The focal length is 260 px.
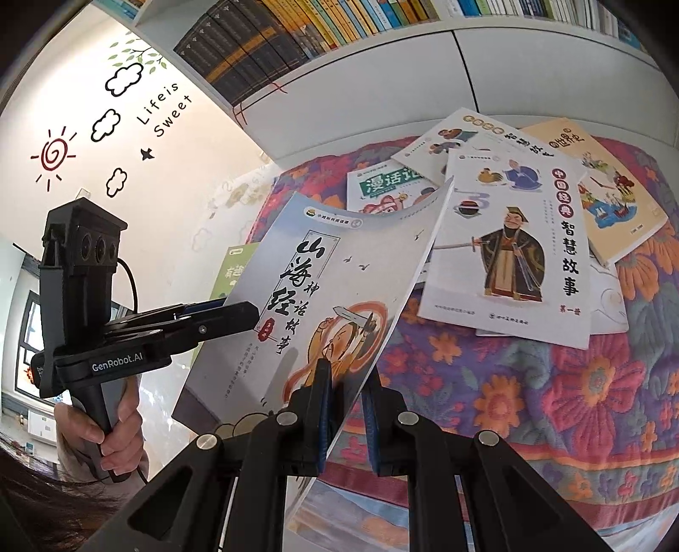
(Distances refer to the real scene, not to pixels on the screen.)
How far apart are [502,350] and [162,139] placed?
1.920m

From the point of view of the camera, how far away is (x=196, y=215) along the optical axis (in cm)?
143.6

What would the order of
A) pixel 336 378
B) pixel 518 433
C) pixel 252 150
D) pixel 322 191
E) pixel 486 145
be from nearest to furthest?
pixel 336 378 → pixel 518 433 → pixel 486 145 → pixel 322 191 → pixel 252 150

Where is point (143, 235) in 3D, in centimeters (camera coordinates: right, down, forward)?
(-116.4, -38.2, 116.5)

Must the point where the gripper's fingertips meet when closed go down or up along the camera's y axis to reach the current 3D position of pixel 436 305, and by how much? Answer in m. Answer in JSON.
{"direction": "up", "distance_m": 0.032}

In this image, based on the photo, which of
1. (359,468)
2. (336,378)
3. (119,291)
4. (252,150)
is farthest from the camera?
(252,150)

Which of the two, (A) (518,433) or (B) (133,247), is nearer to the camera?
(A) (518,433)

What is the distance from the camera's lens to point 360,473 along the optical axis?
212mm

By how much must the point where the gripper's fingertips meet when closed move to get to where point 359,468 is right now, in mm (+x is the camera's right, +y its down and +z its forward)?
(14, 124, 85)

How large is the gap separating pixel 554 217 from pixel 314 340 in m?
0.259

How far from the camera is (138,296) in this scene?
1.186 m

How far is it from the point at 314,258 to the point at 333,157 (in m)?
0.349

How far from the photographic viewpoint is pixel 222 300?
196mm

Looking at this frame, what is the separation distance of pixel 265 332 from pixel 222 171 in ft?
6.001

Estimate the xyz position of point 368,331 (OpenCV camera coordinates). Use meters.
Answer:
(0.013, 0.015, 0.128)

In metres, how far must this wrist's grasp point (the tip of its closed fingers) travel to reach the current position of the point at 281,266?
0.111

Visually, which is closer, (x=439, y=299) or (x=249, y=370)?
(x=249, y=370)

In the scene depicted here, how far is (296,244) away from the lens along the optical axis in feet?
0.693

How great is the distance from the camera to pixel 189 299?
539mm

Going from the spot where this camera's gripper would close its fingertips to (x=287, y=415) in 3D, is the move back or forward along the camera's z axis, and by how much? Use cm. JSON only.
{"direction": "back", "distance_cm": 5.1}

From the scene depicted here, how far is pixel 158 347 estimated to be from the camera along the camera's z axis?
110 millimetres

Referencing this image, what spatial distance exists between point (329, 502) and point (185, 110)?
6.904 feet

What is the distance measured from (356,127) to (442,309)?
0.435m

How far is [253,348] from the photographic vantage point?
0.183 m

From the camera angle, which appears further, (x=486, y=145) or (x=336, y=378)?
(x=486, y=145)

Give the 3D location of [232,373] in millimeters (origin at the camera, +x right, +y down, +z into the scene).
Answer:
(-83, 54, 179)

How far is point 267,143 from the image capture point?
542 millimetres
